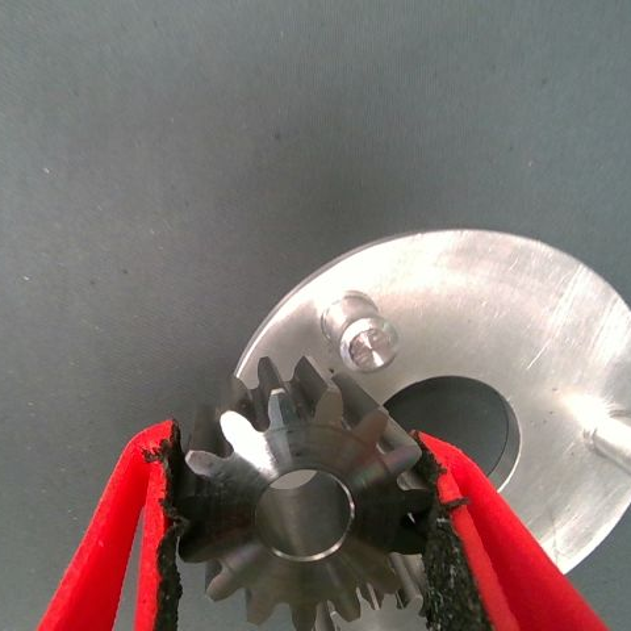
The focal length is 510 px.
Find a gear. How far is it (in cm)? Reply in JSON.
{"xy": [293, 505], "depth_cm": 8.5}
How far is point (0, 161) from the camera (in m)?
0.136
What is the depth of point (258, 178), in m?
0.140
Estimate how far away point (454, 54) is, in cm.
13.4
